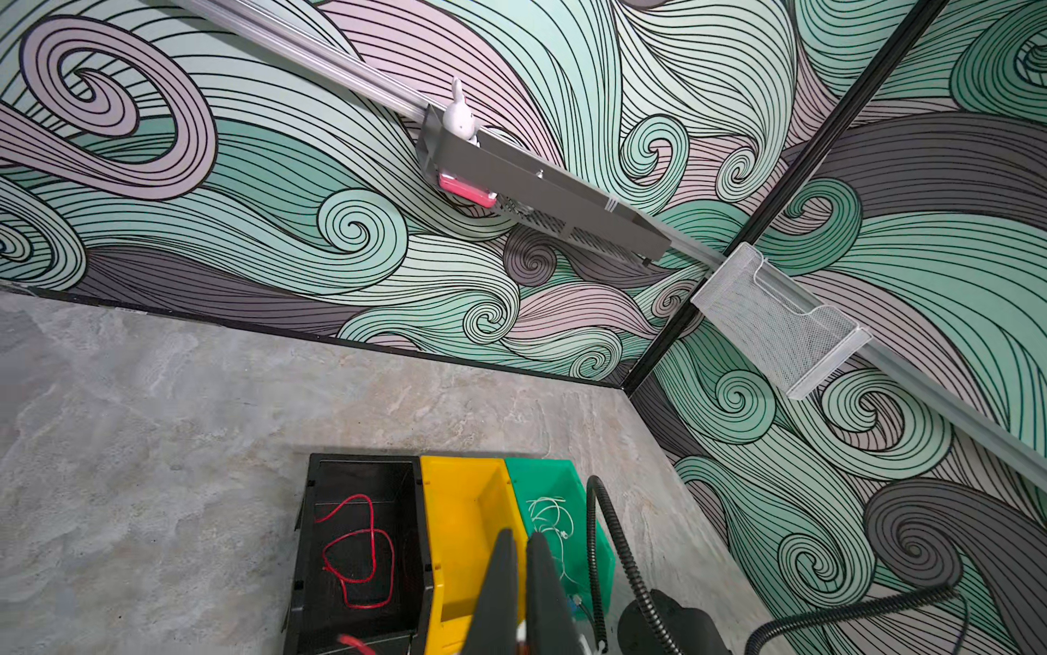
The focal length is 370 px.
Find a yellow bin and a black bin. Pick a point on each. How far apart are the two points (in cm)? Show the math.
Yellow bin: pixel (470, 499), depth ≈ 53.2 cm
Black bin: pixel (318, 599), depth ≈ 36.8 cm
Difference in the image plane ≈ 13.6 cm
Depth difference = 53.2 − 36.8 = 16.4 cm
Total distance = √(difference in the image plane² + depth difference²) = √(13.6² + 16.4²) = 21.3 cm
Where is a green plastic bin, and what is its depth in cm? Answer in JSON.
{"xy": [543, 478], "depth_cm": 55.9}
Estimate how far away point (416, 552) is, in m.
0.381
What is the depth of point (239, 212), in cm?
52.2
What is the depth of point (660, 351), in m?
0.975
